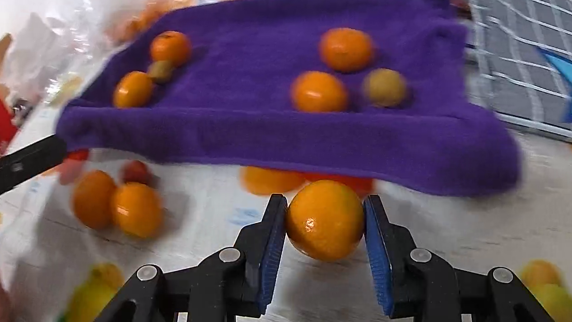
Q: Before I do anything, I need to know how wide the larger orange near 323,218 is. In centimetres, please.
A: around 3.1 cm
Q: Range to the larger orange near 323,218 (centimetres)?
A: around 10.3 cm
